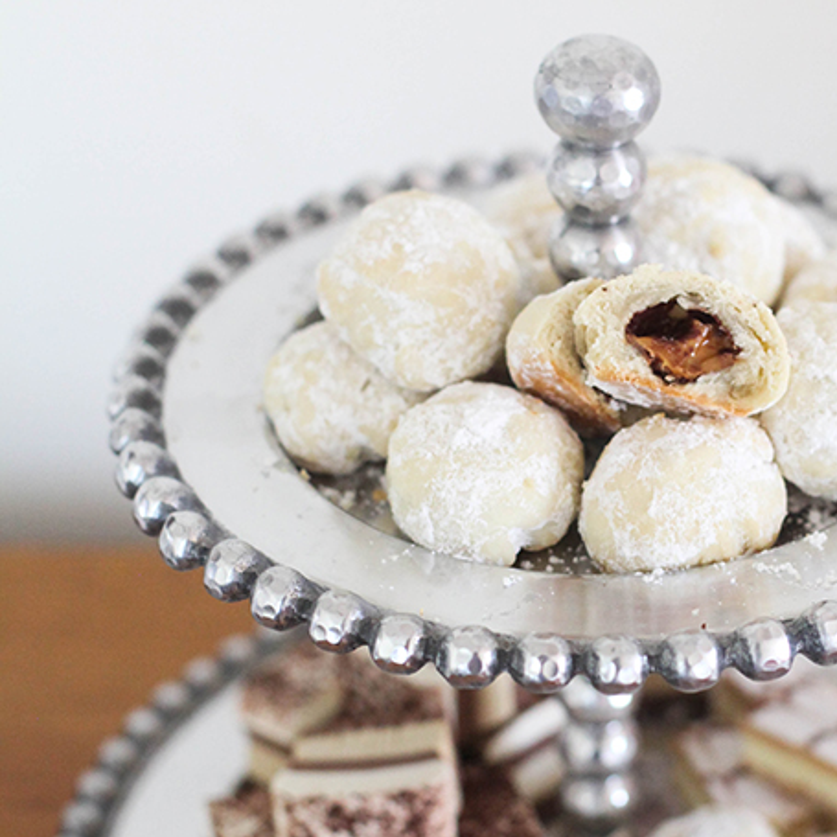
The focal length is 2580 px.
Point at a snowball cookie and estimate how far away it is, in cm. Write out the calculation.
Position in the image: (681, 343)
Edges: (573, 317), (788, 368)
Size in the image = √((788 - 573)² + (368 - 317)²) = 221 px
Real size ≈ 4.7 cm
Depth = focal length · real size / size in the image = 2580 · 4.7 / 221 = 54.9 cm
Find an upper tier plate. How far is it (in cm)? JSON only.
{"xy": [561, 598], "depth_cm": 55.2}
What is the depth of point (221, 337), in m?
0.639
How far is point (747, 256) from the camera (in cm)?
60.2
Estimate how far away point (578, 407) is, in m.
0.578
